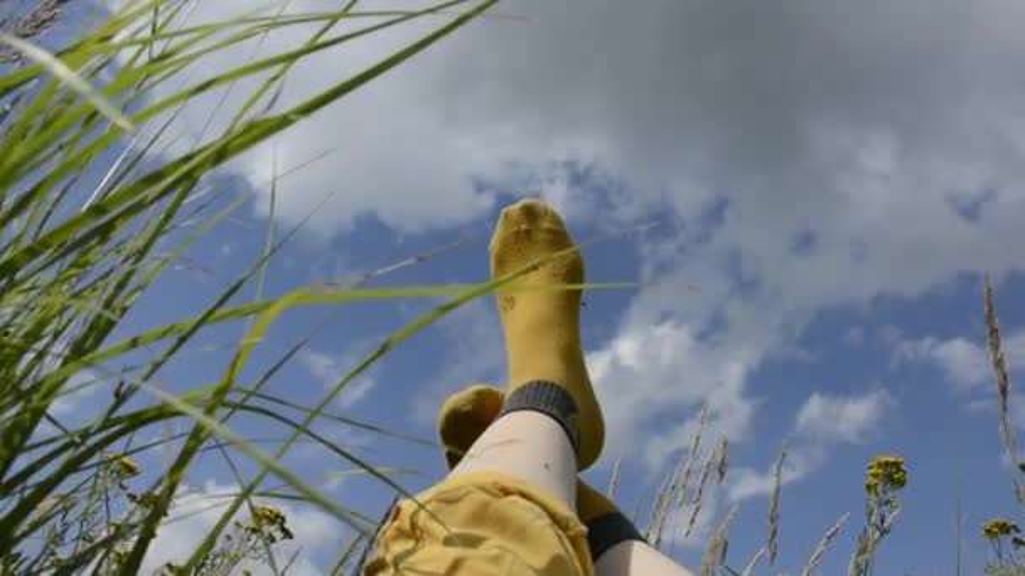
Question: How wide is the yellow sock @ x=545, y=312, so I know how far to open the claw in centimeters? No need to be exact.
Answer: 8 cm

Question: The sock cuff @ x=547, y=406 and the yellow sock @ x=545, y=312: which of them is farther from the lens?
Answer: the yellow sock

Question: how long is the yellow sock @ x=545, y=312 actually, not in the image
Use centimeters. No need to be exact.
Answer: 27 cm

